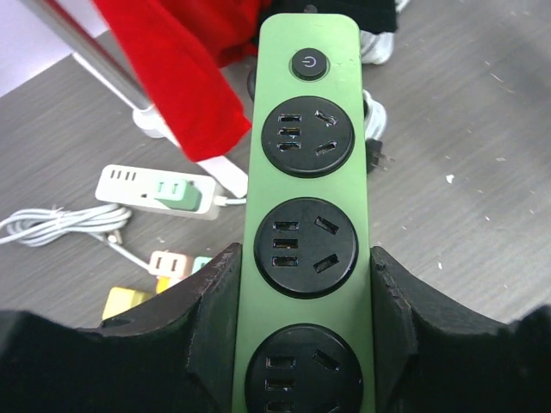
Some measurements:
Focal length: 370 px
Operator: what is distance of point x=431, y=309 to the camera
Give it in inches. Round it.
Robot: 3 in.
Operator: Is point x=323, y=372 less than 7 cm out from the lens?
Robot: No.
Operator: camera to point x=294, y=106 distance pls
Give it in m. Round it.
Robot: 0.14 m.
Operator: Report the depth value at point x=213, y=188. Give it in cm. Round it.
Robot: 47 cm.
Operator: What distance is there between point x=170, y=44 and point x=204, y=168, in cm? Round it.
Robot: 21 cm.
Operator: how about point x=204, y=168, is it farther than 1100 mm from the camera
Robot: No.
